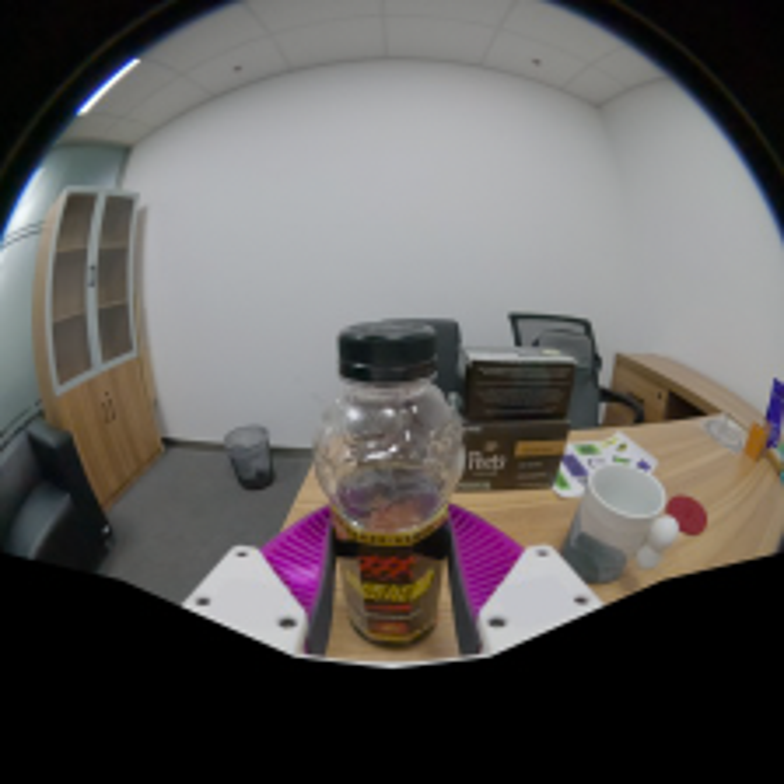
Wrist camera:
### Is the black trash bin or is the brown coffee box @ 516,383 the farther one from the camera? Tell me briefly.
The black trash bin is the farther one.

